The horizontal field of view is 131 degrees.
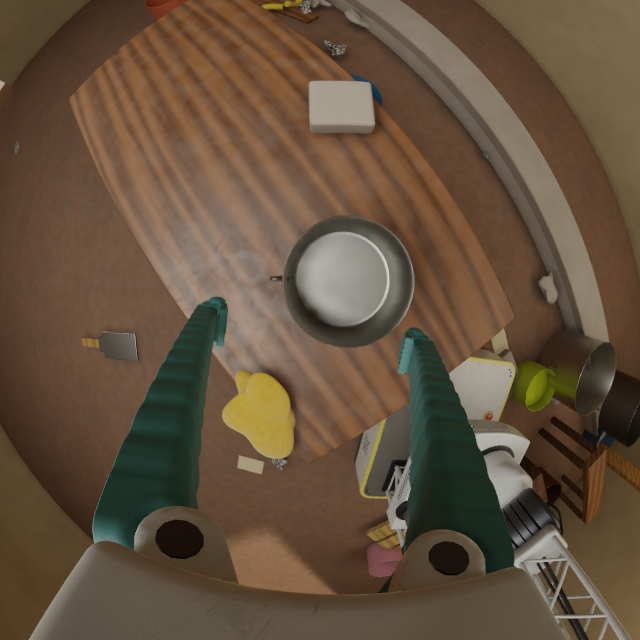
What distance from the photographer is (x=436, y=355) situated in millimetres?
222

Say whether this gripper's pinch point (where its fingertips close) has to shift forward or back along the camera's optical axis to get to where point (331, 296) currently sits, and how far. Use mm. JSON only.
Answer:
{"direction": "forward", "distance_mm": 202}

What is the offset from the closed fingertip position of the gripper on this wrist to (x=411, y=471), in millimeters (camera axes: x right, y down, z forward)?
(46, 53, -196)

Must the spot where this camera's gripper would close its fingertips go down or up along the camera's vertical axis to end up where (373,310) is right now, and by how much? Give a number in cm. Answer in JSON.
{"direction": "up", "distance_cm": 3.2}

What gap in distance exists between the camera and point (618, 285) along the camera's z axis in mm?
1097

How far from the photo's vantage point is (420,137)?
3.243 feet

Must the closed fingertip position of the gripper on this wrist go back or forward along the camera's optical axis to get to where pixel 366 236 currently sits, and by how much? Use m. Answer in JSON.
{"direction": "forward", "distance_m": 0.167}

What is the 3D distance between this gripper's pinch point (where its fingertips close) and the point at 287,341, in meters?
0.230

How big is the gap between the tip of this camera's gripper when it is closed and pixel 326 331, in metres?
0.152

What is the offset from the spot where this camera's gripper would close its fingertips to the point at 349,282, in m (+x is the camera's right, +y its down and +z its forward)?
(0.059, -0.082, 0.198)

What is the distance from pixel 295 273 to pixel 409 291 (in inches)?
8.28

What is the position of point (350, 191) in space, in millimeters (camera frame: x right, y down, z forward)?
(56, -236, 476)

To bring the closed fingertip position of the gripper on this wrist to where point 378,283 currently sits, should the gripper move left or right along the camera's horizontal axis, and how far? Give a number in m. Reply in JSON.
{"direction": "right", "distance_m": 0.113}

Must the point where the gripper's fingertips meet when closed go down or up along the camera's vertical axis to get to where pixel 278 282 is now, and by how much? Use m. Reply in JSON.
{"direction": "up", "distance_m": 0.083}

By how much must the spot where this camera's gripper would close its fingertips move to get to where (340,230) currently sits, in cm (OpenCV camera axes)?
(4.2, -17.0, 16.8)

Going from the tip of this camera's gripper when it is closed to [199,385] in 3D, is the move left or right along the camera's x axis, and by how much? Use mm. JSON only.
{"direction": "left", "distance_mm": 47}

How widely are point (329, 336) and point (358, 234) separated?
19.6cm

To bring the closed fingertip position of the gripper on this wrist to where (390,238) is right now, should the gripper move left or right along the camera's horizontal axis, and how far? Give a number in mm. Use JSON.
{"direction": "right", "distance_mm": 106}

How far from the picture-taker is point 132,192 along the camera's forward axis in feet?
1.531

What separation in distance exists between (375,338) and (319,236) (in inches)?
8.26
